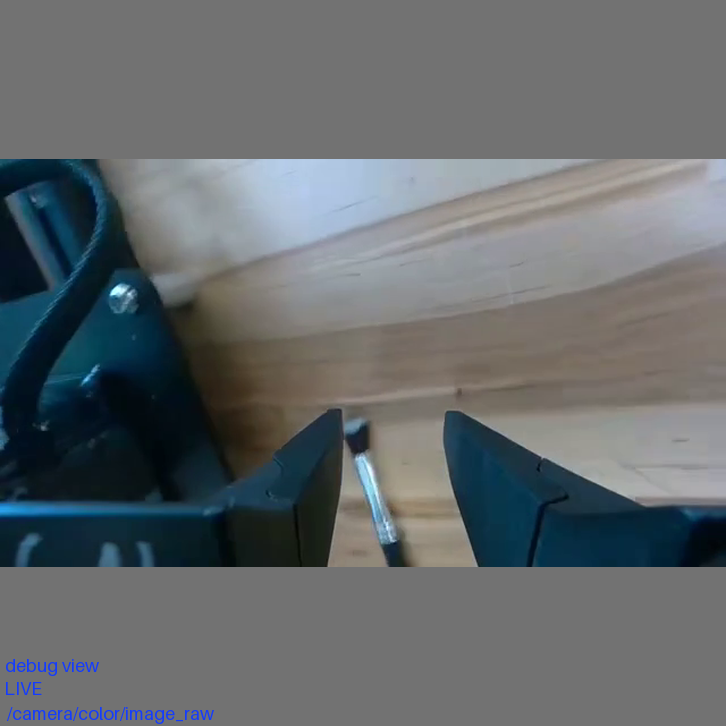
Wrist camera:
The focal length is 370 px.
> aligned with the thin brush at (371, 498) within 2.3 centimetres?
no
